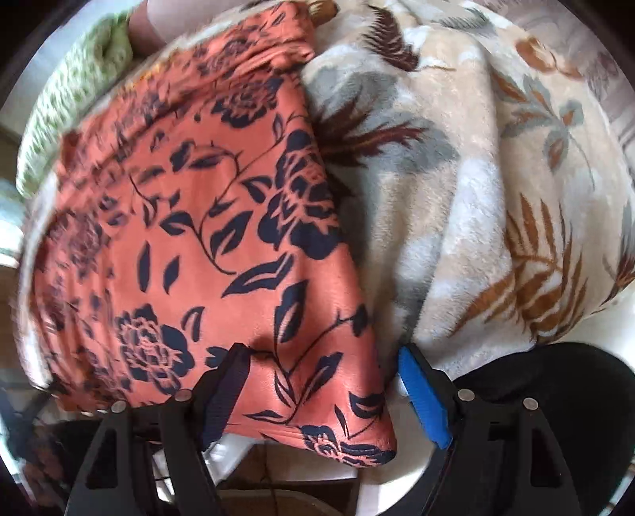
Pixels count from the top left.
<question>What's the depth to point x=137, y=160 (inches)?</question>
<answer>approx. 6.7 in</answer>
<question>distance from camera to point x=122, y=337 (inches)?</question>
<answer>approx. 6.1 in</answer>
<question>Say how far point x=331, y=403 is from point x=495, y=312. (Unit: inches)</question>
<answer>approx. 4.4 in</answer>
